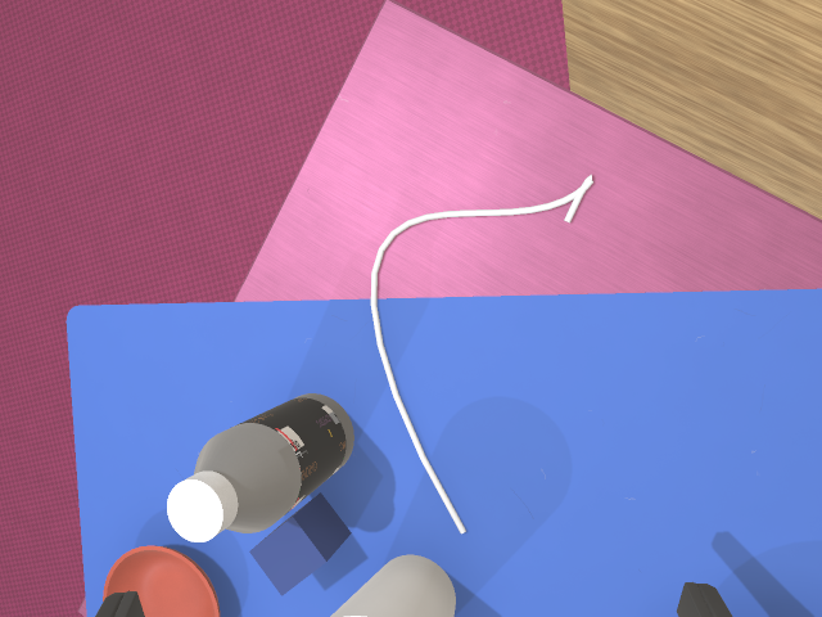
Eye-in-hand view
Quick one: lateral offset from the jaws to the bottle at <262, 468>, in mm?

73 mm to the left.

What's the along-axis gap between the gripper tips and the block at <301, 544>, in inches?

About 7.9 in.

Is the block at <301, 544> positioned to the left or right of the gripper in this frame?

Left.

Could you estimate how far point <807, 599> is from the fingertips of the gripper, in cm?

About 34.6 cm.

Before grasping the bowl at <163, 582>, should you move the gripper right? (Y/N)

N.

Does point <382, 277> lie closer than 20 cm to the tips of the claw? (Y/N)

N.

